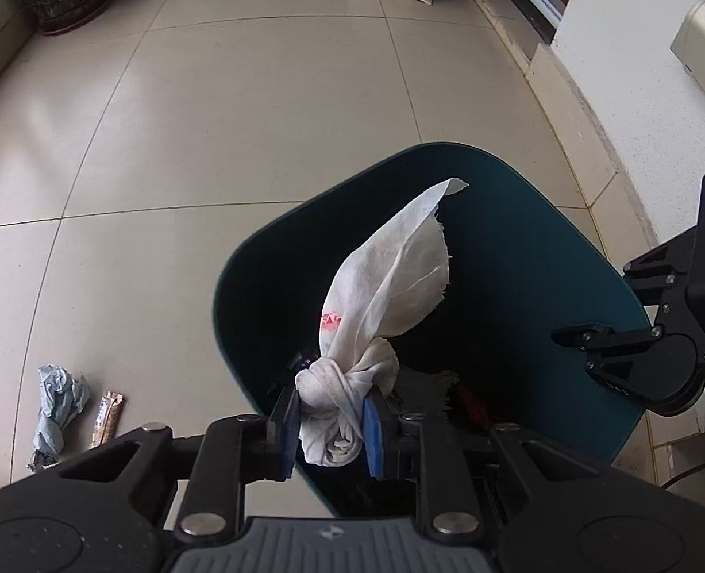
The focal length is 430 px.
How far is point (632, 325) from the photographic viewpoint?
232mm

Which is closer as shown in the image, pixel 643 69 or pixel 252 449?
pixel 252 449

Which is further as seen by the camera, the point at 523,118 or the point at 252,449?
the point at 523,118

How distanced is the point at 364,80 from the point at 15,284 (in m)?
0.69

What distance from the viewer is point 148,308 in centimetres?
50.2

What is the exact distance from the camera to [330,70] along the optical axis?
0.75 m

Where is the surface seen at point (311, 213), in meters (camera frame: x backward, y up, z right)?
(-0.245, 0.042, -0.024)

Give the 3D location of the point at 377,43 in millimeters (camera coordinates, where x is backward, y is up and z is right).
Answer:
(-808, 515, 57)

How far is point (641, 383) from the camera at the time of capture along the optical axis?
0.20m

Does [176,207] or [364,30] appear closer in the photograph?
[176,207]

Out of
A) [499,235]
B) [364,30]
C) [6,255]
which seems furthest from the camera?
[364,30]

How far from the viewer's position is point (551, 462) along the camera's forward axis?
81 millimetres

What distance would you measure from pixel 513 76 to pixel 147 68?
76.9 centimetres

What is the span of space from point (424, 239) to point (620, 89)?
0.62m

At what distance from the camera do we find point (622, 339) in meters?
0.22

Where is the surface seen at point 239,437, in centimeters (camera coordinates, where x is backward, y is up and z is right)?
(-9.0, -3.4, -2.5)

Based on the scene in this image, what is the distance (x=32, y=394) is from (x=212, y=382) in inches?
10.15

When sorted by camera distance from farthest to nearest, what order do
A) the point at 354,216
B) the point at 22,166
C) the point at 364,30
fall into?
the point at 364,30
the point at 22,166
the point at 354,216

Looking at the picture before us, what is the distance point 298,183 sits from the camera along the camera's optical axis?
23.94 inches

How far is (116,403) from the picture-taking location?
17.33 inches

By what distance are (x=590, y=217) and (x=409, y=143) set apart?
0.33 meters

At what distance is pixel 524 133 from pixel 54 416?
0.85 meters

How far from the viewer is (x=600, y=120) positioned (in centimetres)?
59.2
